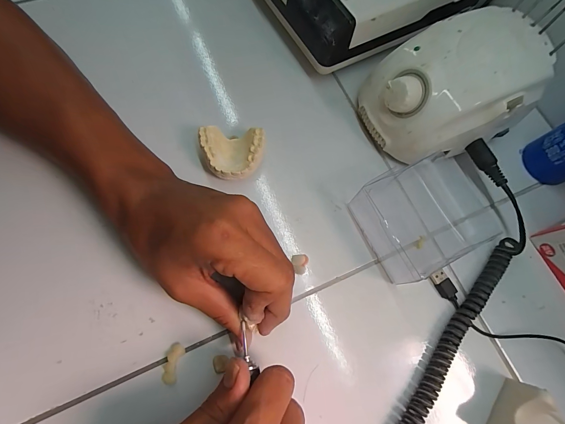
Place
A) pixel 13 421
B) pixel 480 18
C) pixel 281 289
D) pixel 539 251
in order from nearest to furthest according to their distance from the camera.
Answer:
pixel 281 289, pixel 13 421, pixel 480 18, pixel 539 251

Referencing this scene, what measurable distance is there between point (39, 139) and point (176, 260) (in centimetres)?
16.6

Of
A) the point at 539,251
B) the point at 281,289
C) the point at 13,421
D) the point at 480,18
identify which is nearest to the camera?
the point at 281,289

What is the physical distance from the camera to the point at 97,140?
0.704 feet

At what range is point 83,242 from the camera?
0.248m

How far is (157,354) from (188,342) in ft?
0.079

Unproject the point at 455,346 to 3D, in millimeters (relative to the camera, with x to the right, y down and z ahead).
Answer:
(136, 106, 228)

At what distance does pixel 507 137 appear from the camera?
0.298 metres

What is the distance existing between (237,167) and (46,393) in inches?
8.68

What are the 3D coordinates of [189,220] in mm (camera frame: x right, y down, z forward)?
(-55, 5, 169)

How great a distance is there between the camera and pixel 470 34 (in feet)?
0.766

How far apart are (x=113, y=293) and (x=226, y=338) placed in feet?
0.322

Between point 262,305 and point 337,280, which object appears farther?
point 337,280

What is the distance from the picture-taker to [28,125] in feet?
0.757

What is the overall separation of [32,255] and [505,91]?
415 mm

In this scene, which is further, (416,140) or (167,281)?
(416,140)

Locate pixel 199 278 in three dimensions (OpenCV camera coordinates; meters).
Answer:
(-0.055, 0.044, 0.192)

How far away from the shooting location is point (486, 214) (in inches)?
10.94

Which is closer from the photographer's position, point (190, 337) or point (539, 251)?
point (190, 337)

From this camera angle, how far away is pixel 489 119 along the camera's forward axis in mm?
240

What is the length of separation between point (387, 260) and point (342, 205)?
6.3cm

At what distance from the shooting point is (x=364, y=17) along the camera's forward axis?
25.3cm

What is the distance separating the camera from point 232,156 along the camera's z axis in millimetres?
268
